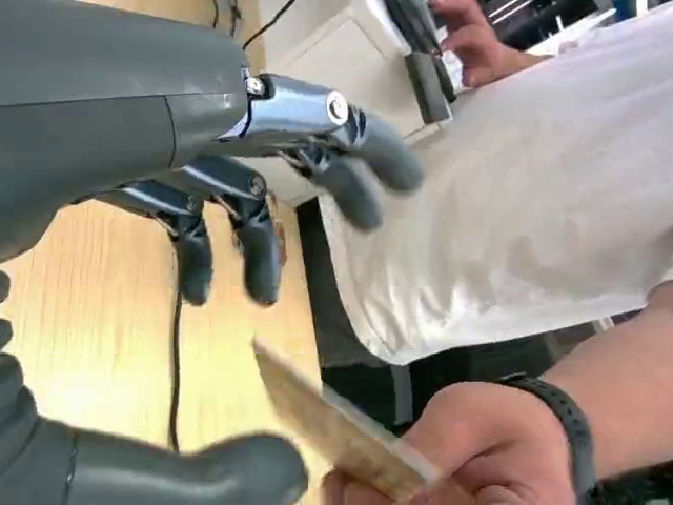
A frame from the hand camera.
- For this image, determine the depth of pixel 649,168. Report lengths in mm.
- Pixel 649,168 sits about 437 mm away.
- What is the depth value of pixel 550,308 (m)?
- Close to 0.51 m.
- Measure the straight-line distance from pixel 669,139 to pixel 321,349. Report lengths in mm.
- About 448 mm apart.
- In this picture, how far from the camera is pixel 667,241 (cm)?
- About 43 cm.
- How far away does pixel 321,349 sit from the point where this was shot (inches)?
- Roughly 24 in from the viewpoint.
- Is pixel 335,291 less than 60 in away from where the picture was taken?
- Yes.
